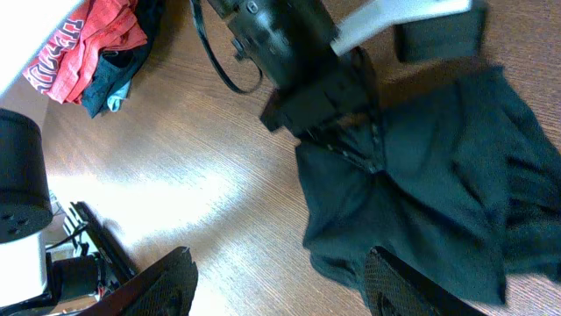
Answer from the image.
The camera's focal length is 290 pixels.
> Hey, is the dark garment at <439, 191> within 0.1 meters of your fingertips right now? (Y/N)
N
